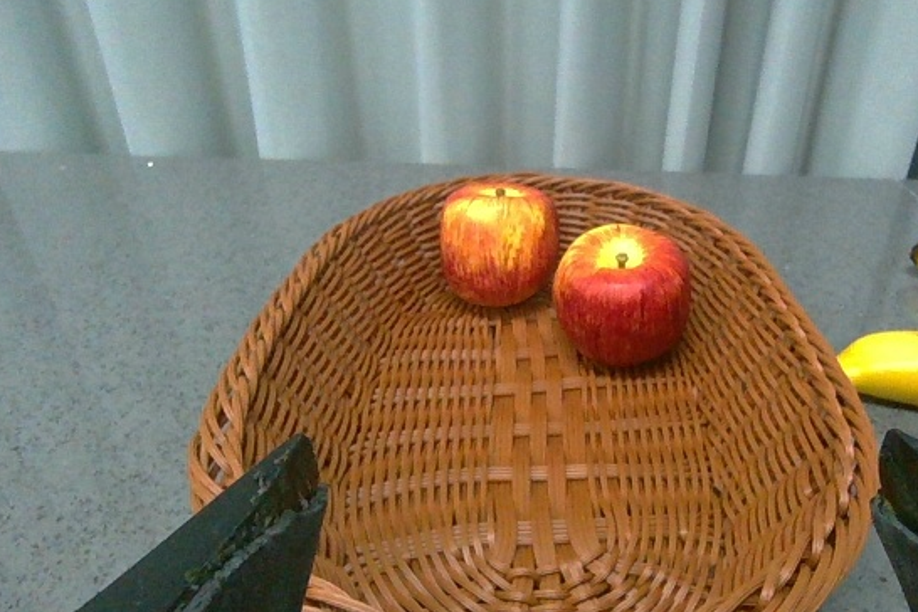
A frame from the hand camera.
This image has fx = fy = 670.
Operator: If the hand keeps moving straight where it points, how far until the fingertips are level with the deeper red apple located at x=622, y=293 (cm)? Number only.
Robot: 19.7
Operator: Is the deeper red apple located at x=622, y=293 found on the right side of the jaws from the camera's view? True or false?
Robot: True.
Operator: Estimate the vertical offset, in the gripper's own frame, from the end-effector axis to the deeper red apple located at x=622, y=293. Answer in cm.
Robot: down: 8.5
